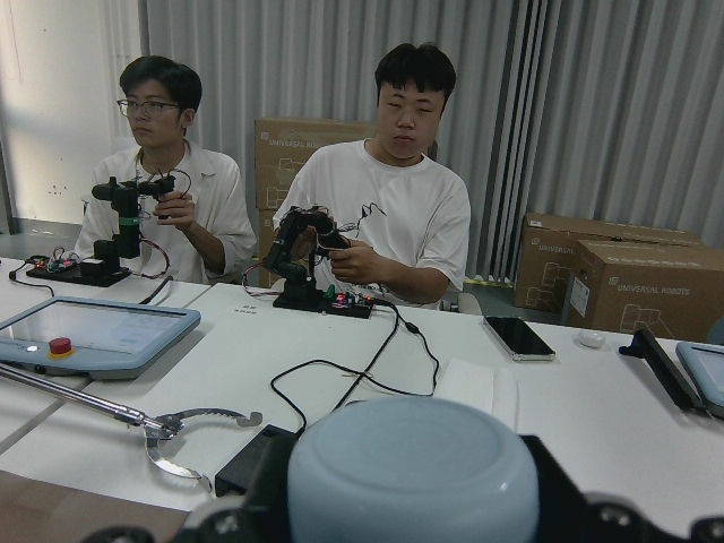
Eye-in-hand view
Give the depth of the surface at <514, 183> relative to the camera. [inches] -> 124.9 in
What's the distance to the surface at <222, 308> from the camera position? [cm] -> 104.8 cm
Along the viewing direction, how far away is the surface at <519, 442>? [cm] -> 12.4 cm
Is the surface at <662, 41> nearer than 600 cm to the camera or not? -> Yes
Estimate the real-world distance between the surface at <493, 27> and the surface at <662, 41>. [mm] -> 906 mm
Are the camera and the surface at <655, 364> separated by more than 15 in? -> Yes
